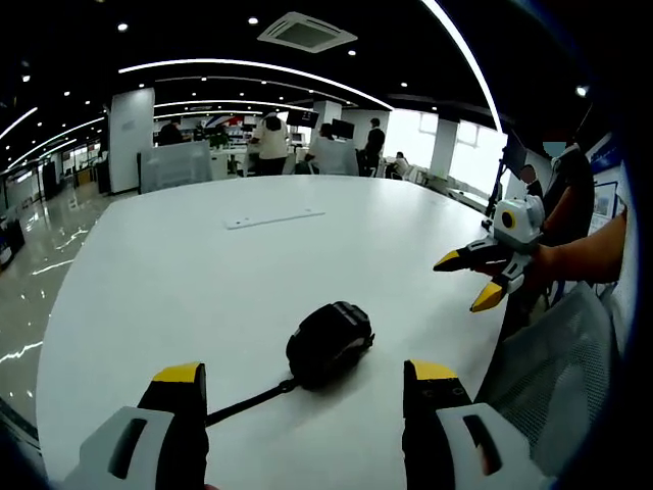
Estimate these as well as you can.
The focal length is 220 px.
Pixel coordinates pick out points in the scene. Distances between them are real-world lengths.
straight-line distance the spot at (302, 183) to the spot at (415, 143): 5.447 metres
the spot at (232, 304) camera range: 0.284 metres
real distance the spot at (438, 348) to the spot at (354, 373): 0.131 metres
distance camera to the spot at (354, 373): 0.217 metres
